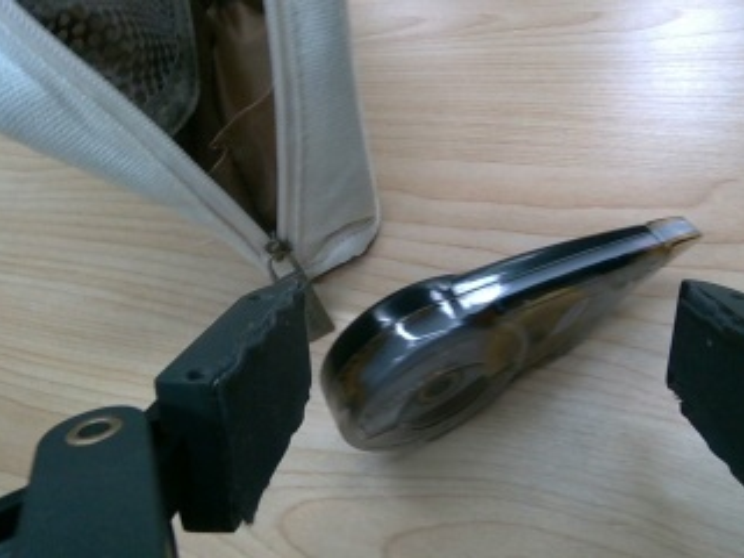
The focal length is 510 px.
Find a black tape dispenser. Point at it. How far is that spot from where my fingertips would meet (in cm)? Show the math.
Where the fingertips would meet: pixel (487, 308), depth ≈ 11.2 cm
Black tape dispenser: pixel (480, 338), depth ≈ 10.8 cm
Forward = object depth - fingertip depth = 10.8 - 11.2 = -0.4 cm
Right of the fingertips ≈ -0.2 cm
Down from the fingertips ≈ 0.6 cm
Total distance = sqrt(forward^2 + right^2 + down^2) = sqrt((-0.4)^2 + (-0.2)^2 + 0.6^2) = 0.7 cm
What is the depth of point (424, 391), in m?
0.110
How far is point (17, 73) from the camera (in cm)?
10.1
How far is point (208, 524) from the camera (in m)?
0.069
